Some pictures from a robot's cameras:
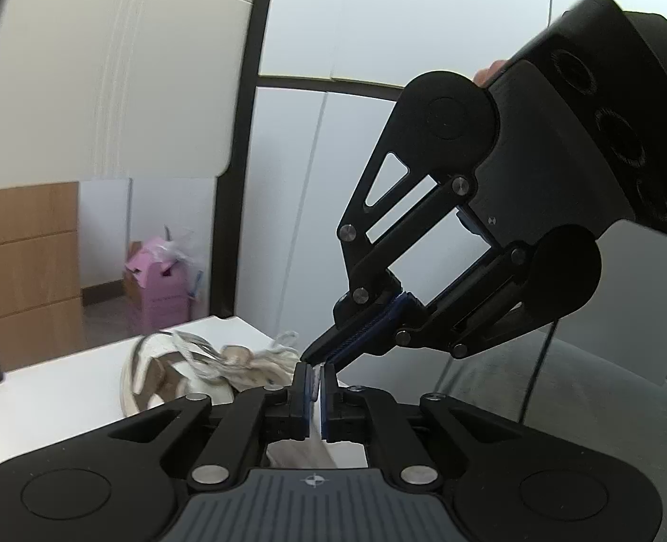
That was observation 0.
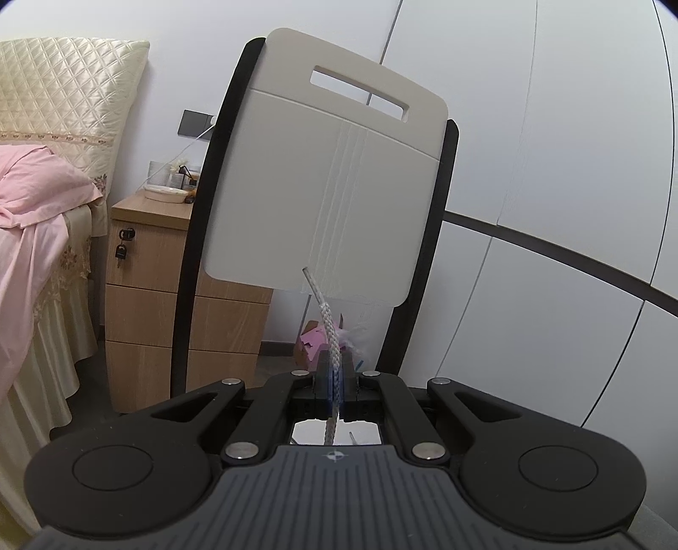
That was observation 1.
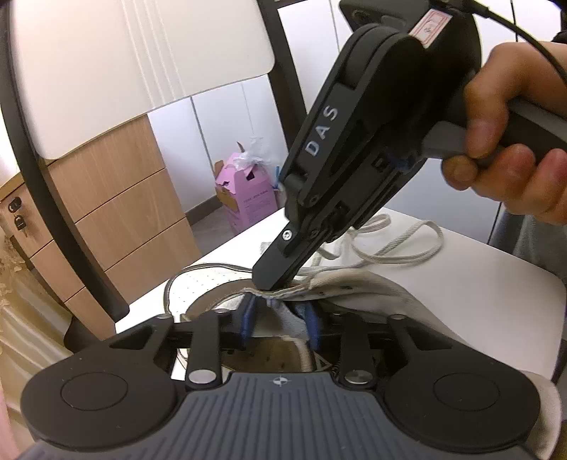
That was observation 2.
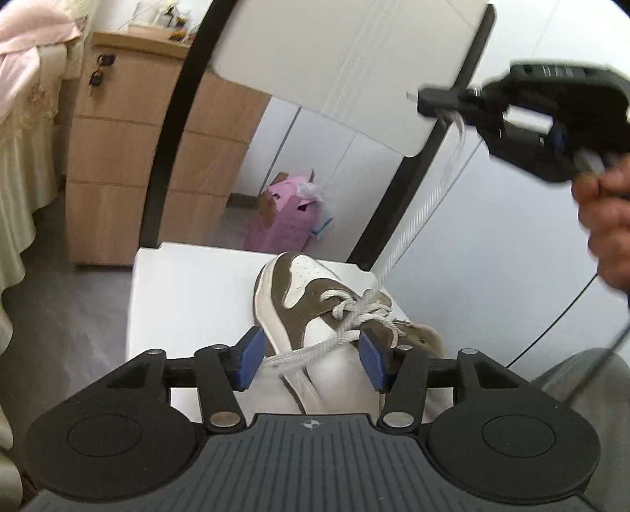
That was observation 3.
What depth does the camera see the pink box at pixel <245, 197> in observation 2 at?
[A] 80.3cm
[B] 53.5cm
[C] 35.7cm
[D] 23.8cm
A
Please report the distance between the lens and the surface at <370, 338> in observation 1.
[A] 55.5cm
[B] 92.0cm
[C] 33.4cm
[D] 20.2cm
B
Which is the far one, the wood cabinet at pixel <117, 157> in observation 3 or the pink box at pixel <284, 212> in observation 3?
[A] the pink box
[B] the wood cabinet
A
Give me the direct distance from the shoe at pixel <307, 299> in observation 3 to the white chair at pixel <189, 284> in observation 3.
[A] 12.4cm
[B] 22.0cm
A
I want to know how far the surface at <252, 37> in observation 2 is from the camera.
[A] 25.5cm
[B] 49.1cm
A
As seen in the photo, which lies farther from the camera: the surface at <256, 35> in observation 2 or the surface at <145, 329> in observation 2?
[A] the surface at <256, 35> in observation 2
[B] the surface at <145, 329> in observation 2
A
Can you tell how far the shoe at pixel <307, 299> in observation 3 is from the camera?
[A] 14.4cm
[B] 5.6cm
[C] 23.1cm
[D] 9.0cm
C
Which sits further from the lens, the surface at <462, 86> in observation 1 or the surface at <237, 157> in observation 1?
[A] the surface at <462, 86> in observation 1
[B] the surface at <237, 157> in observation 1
A
